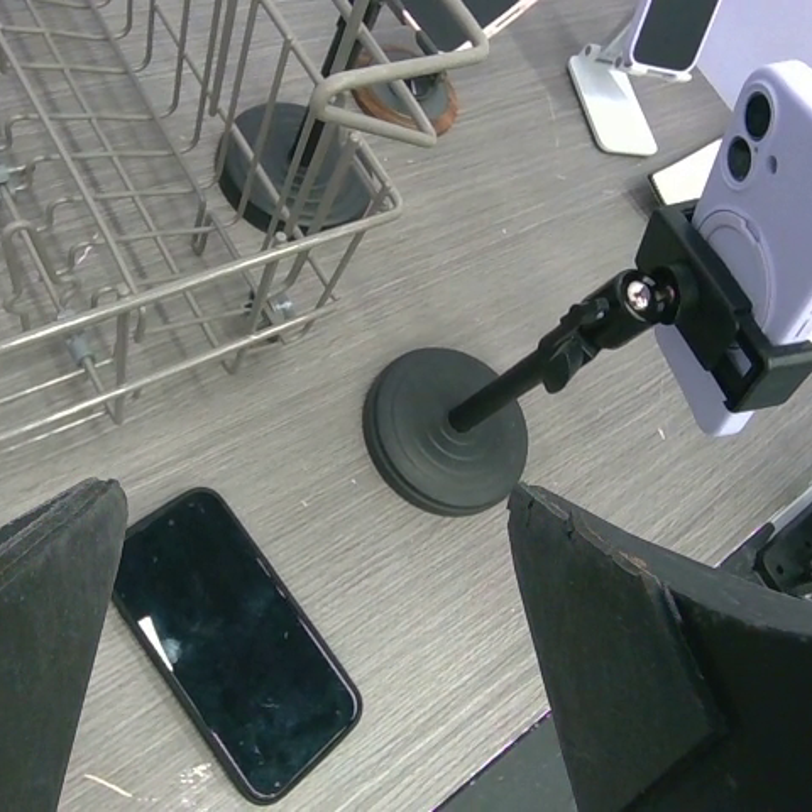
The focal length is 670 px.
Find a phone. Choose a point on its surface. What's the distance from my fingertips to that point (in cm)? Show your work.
Where the fingertips would meet: at (314, 491), depth ≈ 14.9 cm
Phone: at (202, 599), depth ≈ 33.8 cm
Ahead = object depth - fingertip depth = 33.8 - 14.9 = 18.9 cm
Right of the fingertips ≈ -6.2 cm
Down from the fingertips ≈ 7.9 cm
Total distance = sqrt(ahead^2 + right^2 + down^2) = sqrt(18.9^2 + (-6.2)^2 + 7.9^2) = 21.4 cm
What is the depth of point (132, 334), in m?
0.39
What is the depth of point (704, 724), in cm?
7.3
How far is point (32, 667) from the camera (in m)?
0.10
